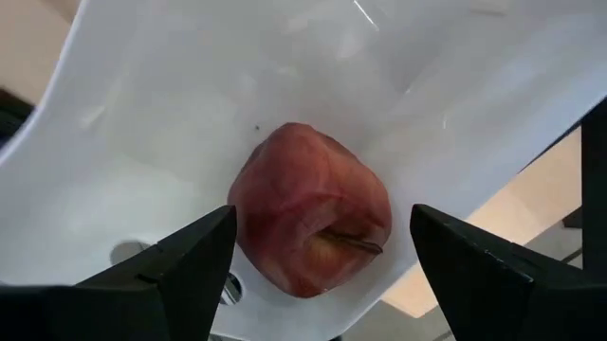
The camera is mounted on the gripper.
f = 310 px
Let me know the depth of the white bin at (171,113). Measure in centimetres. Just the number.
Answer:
15.4
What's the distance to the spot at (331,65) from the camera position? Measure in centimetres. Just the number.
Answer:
15.6
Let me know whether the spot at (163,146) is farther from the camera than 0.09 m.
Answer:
yes
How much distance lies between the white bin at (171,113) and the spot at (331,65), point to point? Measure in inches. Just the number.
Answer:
3.3
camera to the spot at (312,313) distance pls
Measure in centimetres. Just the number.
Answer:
14.7
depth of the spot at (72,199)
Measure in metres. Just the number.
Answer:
0.168
